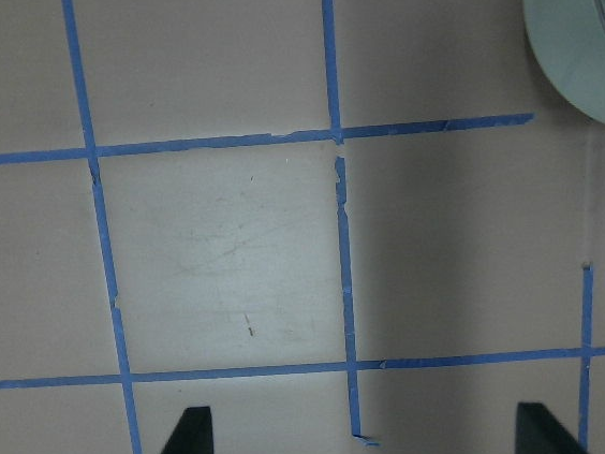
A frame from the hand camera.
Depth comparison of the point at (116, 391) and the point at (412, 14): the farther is the point at (116, 391).
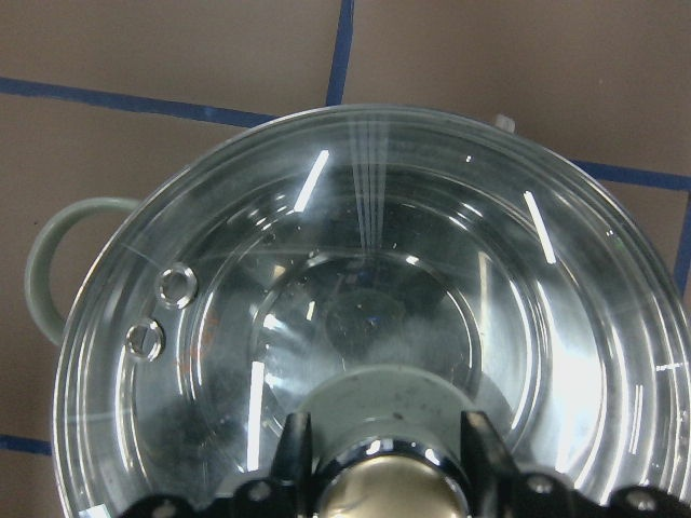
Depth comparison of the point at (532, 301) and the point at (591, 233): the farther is the point at (532, 301).
